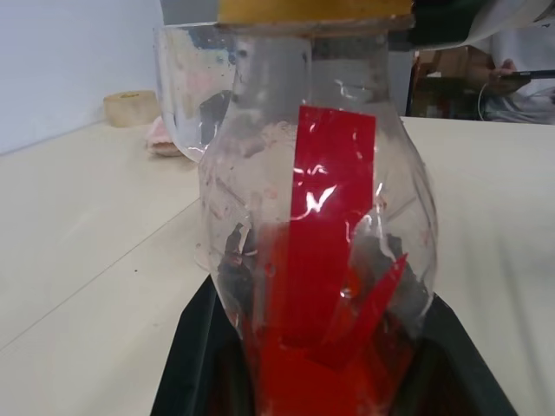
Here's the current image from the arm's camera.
Q: Which is at less depth: the surface at (518, 263) or the surface at (440, 328)?
A: Out of the surface at (518, 263) and the surface at (440, 328), closest to the camera is the surface at (440, 328).
Q: The surface at (497, 230) nearer to the lens than the surface at (538, 345)?
A: No.
Q: For my depth test, please say which of the surface at (155, 134) and the surface at (5, 336) is the farther object.
A: Depth comparison of the surface at (155, 134) and the surface at (5, 336): the farther is the surface at (155, 134).
Q: Depth reading at the surface at (535, 312) in mm?
A: The surface at (535, 312) sits 228 mm from the camera.
